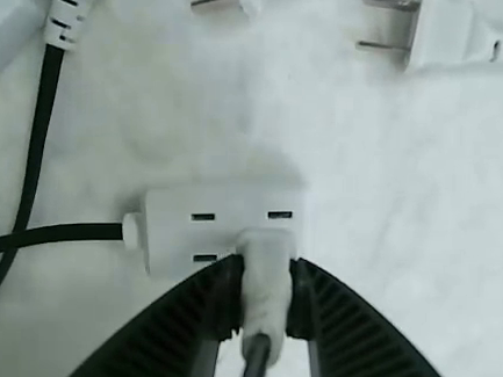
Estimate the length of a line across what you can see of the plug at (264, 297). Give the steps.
Actual size: about 1.2 cm
Endpoints: (241, 297), (292, 297)
Size in pixels = 292 - 241 = 51 px
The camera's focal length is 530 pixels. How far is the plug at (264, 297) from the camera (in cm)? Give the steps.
Distance = focal length * actual size / size in pixels = 530 * 1.2 / 51 = 12.5 cm
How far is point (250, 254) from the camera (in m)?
0.132
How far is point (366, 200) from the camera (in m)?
0.166
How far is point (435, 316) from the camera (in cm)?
17.0
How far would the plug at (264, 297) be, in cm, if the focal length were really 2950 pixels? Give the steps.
Distance = focal length * actual size / size in pixels = 2950 * 1.2 / 51 = 69.4 cm
